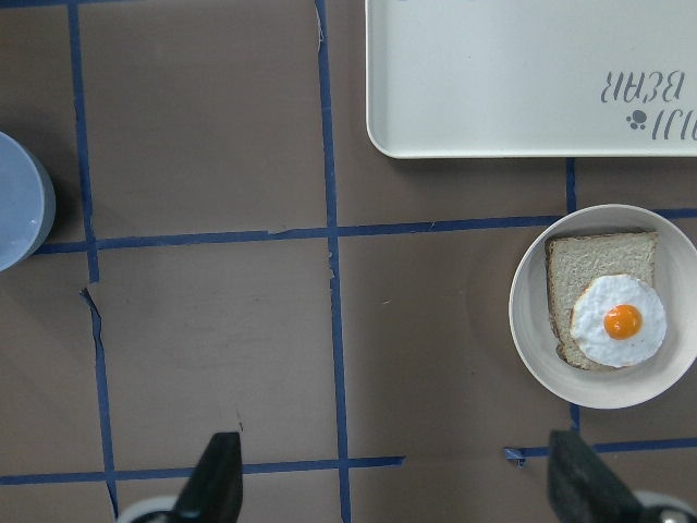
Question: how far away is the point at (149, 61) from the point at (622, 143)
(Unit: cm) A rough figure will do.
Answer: 47

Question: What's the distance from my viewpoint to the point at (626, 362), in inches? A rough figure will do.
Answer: 19

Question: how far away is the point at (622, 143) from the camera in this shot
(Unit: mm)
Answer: 500

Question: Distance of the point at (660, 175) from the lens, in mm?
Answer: 505

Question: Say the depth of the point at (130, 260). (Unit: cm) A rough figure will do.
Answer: 50

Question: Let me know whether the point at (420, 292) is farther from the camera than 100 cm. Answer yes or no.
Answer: No.

